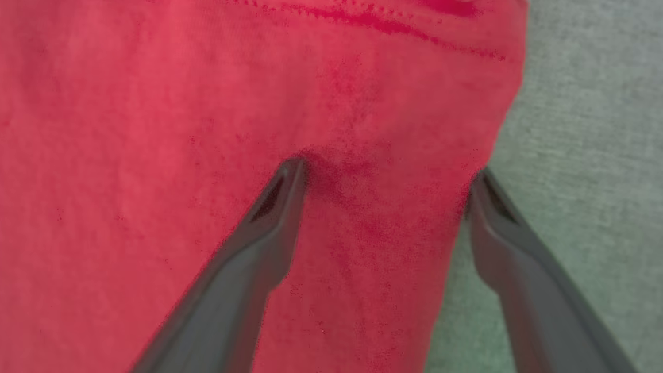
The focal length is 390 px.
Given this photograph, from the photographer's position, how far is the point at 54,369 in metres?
0.13

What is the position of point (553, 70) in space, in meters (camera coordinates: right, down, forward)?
(0.057, -0.030, 0.091)

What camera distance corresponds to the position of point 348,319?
0.11 m

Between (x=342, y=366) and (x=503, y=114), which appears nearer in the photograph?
(x=503, y=114)

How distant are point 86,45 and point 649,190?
16.0cm

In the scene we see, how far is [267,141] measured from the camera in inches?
4.34

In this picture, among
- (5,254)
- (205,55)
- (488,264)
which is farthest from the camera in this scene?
(5,254)

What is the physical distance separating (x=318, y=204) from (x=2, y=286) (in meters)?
0.10

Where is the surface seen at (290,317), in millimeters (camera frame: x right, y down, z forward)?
(-11, 37, 117)

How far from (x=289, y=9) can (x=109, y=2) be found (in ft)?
0.17

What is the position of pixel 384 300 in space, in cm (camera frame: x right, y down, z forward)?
(1.5, 3.2, 11.2)

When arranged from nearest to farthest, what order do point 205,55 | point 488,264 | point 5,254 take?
point 488,264, point 205,55, point 5,254

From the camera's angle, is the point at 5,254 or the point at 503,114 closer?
the point at 503,114

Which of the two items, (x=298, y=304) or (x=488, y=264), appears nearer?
(x=488, y=264)

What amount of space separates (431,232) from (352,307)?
31 millimetres

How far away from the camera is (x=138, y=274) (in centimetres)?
12.1

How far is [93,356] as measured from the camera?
12.8 cm

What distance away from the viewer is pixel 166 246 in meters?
0.12

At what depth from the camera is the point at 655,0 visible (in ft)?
0.28

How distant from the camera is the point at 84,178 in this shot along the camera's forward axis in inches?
4.70

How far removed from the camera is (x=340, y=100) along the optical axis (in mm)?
104

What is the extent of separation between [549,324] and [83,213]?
12.3 centimetres

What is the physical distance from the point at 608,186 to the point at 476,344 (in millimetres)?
55
